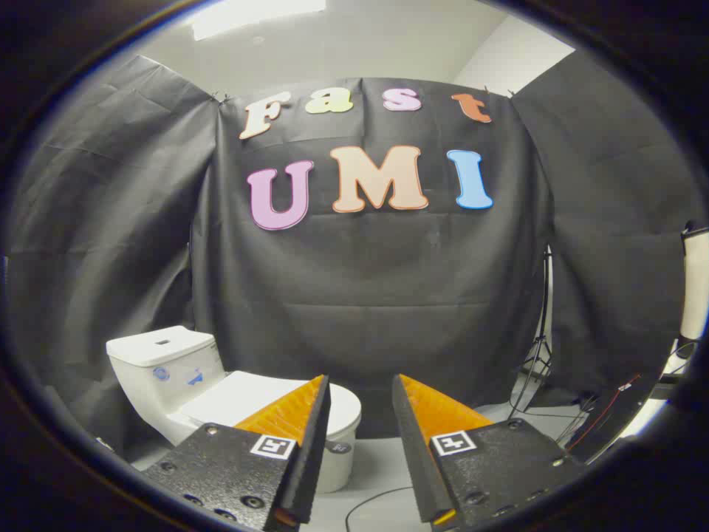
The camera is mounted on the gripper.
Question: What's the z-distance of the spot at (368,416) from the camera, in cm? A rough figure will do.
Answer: The depth is 78 centimetres.

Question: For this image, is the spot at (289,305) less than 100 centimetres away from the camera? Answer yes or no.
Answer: Yes

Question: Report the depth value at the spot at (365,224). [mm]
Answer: It's 831 millimetres away.

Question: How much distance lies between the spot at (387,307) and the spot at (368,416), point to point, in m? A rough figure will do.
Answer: It comes to 0.54 metres.

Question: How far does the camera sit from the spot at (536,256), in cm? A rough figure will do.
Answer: That's 83 centimetres.

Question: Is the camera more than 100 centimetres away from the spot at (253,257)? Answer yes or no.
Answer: No

